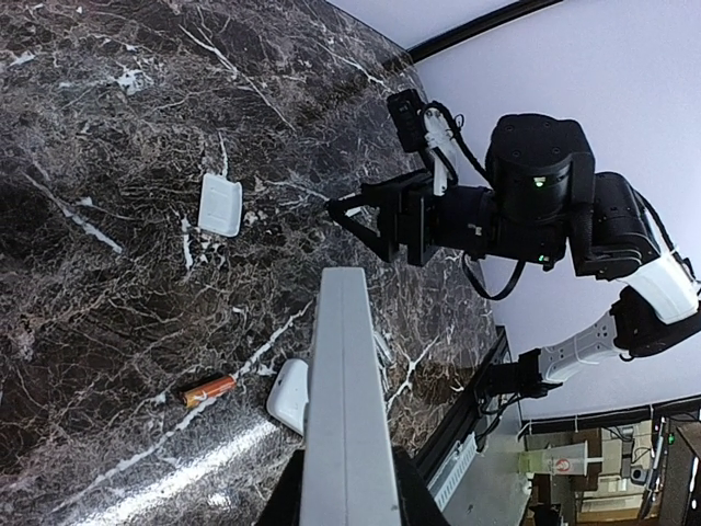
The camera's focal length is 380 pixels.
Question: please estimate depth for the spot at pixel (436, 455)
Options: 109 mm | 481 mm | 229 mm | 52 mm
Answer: 481 mm

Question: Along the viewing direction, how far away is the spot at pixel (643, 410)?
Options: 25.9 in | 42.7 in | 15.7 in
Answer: 25.9 in

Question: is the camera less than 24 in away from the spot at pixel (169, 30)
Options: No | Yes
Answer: Yes

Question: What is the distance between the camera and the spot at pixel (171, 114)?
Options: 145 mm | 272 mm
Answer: 272 mm

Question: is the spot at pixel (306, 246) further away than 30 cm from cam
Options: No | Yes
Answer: Yes

